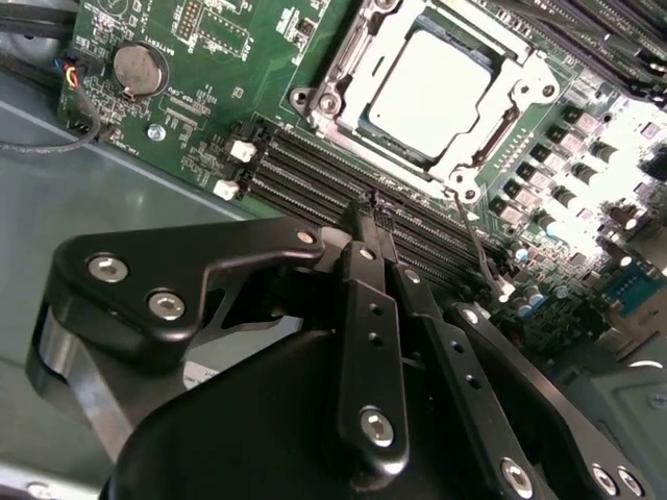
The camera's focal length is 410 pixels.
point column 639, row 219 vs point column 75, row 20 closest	Point column 75, row 20
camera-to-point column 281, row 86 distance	18 centimetres
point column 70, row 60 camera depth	16 centimetres
